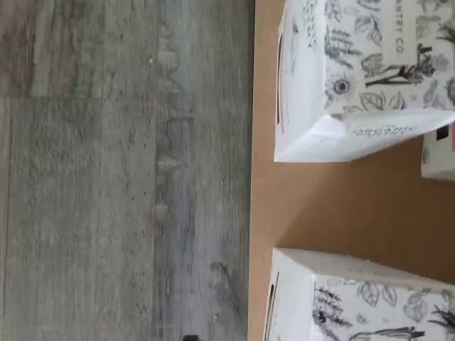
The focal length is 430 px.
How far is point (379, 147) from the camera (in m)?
0.269
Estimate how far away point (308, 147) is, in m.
0.270
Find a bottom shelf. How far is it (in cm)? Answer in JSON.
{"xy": [320, 206], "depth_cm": 36.3}
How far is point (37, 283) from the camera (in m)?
0.418
